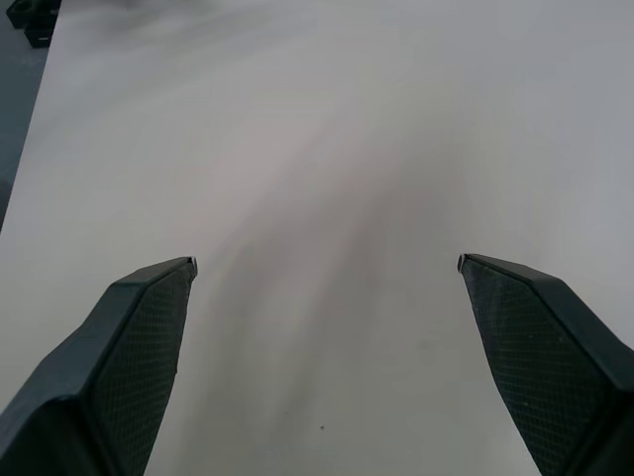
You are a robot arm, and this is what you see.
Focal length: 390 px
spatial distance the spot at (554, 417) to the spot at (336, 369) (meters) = 0.069
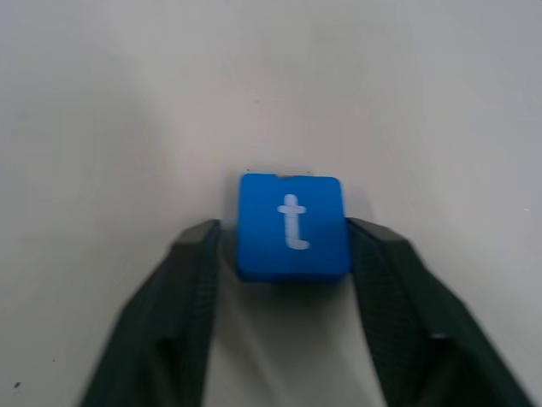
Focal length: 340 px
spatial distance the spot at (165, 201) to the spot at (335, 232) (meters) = 0.056
